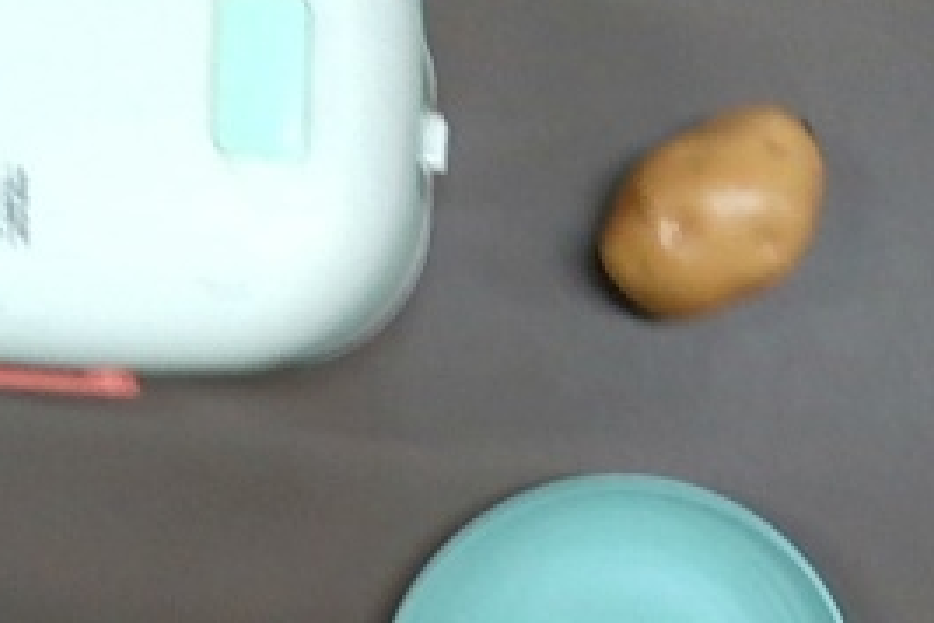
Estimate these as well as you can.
Operator: Which would use up more space in a suitcase: the small pale green button at (264, 22) or the brown potato?
Robot: The brown potato
Operator: If a gripper can open just wide enough to grasp the brown potato, can it open wide enough to grasp the small pale green button at (264, 22)?
Robot: Yes
Operator: If columns are counted from the image's left edge, is the small pale green button at (264, 22)'s column number minus the brown potato's positive or negative?
Robot: Negative
Operator: If the brown potato and the small pale green button at (264, 22) were packed into a tray keeping their left-to-right order from the photo, which end would the small pale green button at (264, 22) go in, right or left?
Robot: Left
